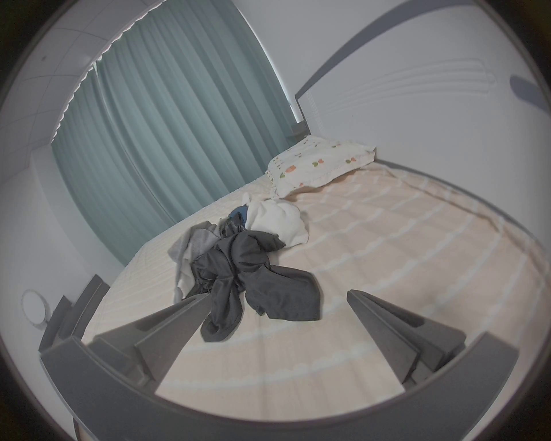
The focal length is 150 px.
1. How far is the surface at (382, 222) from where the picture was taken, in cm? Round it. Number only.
29
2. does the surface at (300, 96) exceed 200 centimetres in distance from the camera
no
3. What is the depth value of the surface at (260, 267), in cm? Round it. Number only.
31
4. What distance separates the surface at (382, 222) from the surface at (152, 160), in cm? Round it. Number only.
191
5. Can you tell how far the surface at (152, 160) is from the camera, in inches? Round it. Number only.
48
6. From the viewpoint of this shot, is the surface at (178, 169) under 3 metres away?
yes
